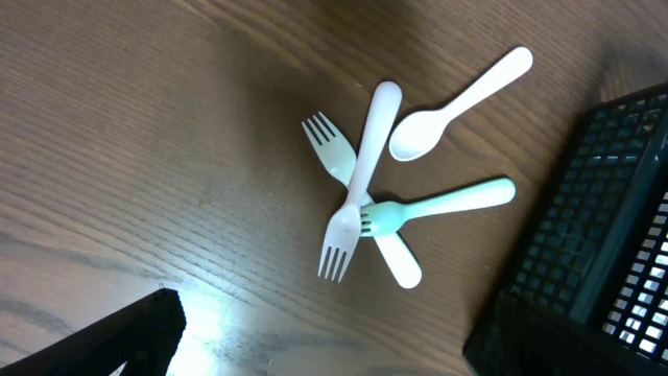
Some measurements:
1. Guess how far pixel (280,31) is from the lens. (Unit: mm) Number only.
255
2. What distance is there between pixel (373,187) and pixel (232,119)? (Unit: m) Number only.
0.121
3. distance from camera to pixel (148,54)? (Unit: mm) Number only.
237
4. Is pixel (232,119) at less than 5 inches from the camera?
no
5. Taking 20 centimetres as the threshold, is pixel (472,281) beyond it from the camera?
yes
